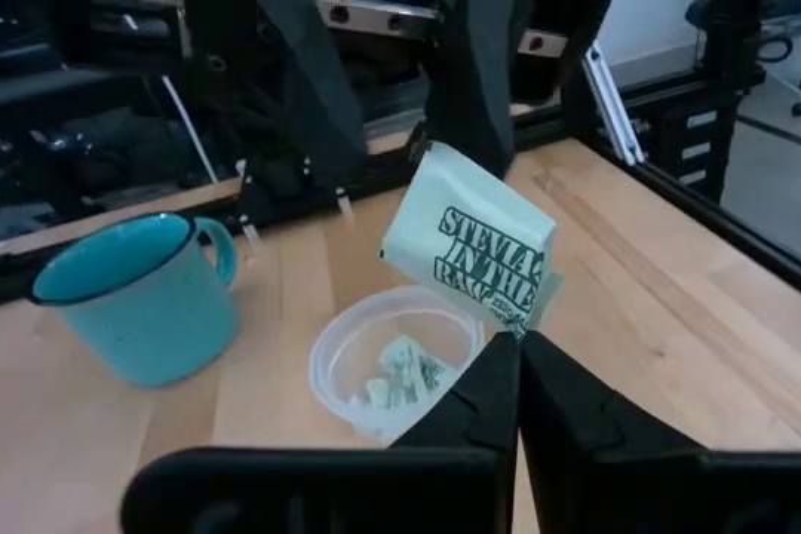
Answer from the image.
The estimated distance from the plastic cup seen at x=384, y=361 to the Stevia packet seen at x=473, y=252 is 0.231 m.
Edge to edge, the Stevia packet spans 0.043 m.
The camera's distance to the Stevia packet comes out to 0.114 m.
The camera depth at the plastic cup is 0.327 m.
